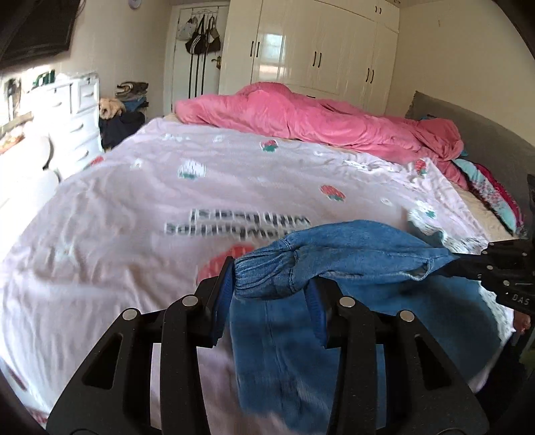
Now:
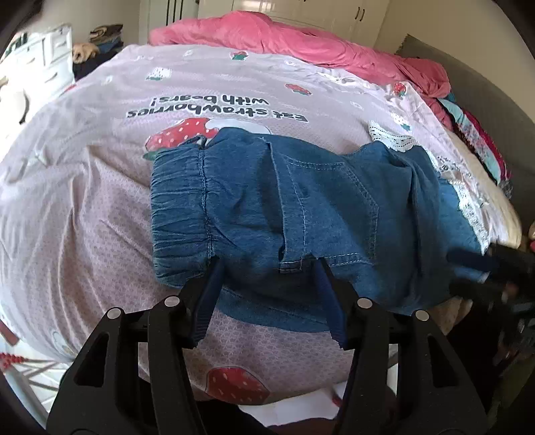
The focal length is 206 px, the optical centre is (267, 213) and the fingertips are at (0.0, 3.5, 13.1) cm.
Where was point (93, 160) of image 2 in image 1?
[141, 294]
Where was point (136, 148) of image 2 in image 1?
[187, 285]
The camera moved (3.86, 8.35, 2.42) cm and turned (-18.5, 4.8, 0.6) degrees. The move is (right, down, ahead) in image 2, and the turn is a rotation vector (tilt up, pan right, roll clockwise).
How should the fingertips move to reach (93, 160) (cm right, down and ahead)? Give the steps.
In image 1: (141, 294)
Lens distortion: too large to triangulate
Depth ≈ 15.2 cm
Right of the camera ≈ -18.1 cm
Down from the camera ≈ -5.5 cm
From the fingertips = (right, down, depth) - fingertips = (-18.1, -5.5, 15.2) - (0.0, 3.5, 13.1) = (-18.1, -9.0, 2.1) cm
Would closing now pinch that exact spot? no
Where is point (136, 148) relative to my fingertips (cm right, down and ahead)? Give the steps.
In image 1: (187, 285)
Lens distortion: too large to triangulate
Depth ≈ 18.3 cm
Right of the camera ≈ -14.1 cm
Down from the camera ≈ -7.0 cm
From the fingertips = (right, down, depth) - fingertips = (-14.1, -7.0, 18.3) - (0.0, 3.5, 13.1) = (-14.1, -10.5, 5.2) cm
Would closing now pinch that exact spot? no
